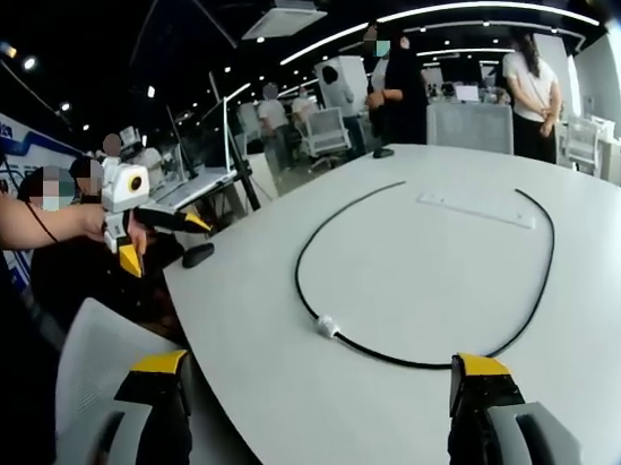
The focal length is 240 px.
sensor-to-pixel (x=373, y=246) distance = 17.3 inches
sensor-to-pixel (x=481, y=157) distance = 28.9 inches
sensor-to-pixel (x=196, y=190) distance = 25.6 inches
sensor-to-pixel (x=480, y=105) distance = 30.9 inches
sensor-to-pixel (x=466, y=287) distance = 11.3 inches
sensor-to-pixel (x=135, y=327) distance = 12.6 inches
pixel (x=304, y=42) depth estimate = 143.6 inches
